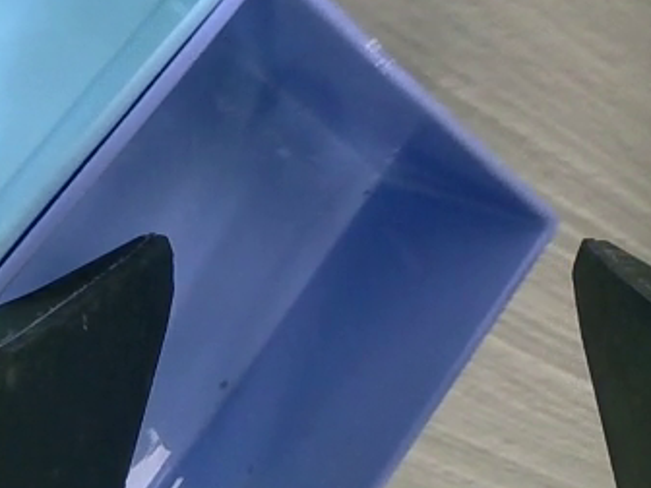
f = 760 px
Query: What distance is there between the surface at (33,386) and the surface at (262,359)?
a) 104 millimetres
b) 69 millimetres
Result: a
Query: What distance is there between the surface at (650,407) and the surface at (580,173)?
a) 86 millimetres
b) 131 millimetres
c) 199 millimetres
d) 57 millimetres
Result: b
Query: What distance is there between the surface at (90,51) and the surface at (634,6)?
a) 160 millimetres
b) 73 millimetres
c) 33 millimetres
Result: a
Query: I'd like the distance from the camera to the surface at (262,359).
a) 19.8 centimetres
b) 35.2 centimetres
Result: a
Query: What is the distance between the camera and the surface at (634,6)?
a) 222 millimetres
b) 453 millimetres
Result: a
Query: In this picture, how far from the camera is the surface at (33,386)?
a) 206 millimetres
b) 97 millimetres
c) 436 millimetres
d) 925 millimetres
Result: b
